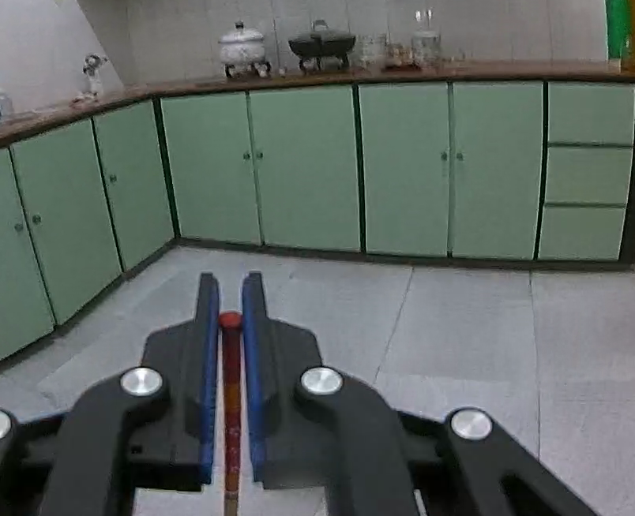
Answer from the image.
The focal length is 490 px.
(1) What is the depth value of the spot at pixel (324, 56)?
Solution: 1.97 m.
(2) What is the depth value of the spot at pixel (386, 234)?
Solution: 2.01 m.
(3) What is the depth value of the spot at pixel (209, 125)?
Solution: 2.04 m.
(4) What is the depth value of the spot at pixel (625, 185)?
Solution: 1.58 m.
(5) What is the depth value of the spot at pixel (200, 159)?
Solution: 2.13 m.
